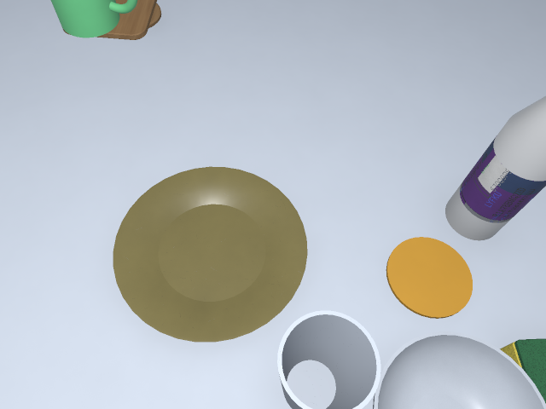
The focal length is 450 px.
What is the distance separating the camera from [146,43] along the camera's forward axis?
0.616 m

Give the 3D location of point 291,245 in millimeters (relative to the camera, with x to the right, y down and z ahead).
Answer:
(19, 42, 453)

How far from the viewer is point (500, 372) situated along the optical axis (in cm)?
37.9

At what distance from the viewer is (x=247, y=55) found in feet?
2.010

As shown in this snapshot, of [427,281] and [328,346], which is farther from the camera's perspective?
[427,281]

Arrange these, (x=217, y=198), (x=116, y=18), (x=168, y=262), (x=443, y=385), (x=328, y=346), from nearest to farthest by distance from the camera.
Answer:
1. (x=328, y=346)
2. (x=443, y=385)
3. (x=168, y=262)
4. (x=217, y=198)
5. (x=116, y=18)

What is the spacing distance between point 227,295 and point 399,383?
175 millimetres

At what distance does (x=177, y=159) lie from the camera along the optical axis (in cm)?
51.7

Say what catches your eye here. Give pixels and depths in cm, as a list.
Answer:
- coaster (429, 277): 45.2 cm
- plate (210, 254): 45.4 cm
- cup (328, 362): 39.5 cm

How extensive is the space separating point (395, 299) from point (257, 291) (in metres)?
0.137

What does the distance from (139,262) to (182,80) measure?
26.3cm

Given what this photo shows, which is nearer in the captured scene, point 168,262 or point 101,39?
point 168,262

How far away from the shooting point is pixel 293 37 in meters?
0.637

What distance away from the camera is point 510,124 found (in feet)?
1.239

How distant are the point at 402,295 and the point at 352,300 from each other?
0.162 feet

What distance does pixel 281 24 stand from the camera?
2.133 ft

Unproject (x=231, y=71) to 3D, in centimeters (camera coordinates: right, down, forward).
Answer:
(-5.5, -17.8, 59.6)

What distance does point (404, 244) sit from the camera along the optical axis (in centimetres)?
47.0
